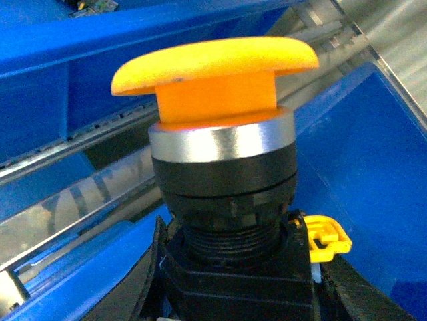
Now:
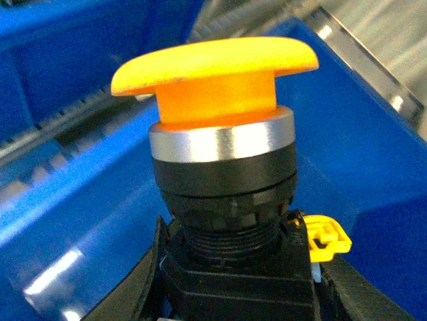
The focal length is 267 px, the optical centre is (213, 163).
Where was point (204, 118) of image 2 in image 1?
moved
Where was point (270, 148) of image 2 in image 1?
moved
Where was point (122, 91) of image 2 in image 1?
on the gripper
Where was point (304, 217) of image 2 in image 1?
on the gripper
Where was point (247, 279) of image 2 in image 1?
on the gripper
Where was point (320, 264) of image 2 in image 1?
on the gripper
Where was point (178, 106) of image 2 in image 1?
moved
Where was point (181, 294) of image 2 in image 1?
on the gripper
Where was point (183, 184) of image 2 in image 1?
on the gripper
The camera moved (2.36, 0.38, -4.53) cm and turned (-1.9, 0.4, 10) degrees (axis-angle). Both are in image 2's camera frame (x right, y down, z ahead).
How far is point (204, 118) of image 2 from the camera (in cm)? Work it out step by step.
Match in image 1: it moved, so can't triangulate
Depth ≈ 6.1 cm
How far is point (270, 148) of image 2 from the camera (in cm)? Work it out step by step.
Match in image 1: it moved, so can't triangulate
Depth ≈ 6.1 cm
